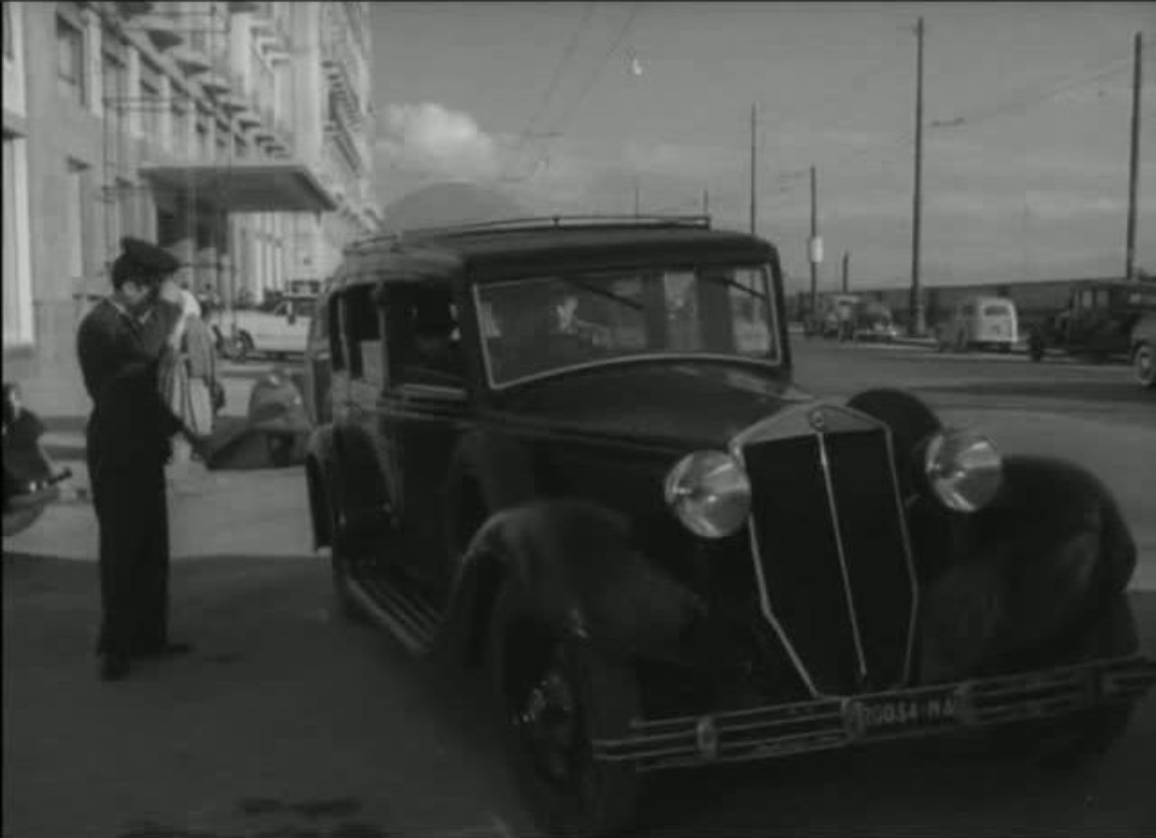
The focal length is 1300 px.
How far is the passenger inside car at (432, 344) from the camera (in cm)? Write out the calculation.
Edge pixels: (436, 292), (430, 384)
Actual size ≈ 37.4 cm
Size in the image = √((436 - 430)² + (384 - 292)²) = 92 px
Distance = focal length × actual size / size in the image = 1300 × 37.4 / 92 = 528.5 cm
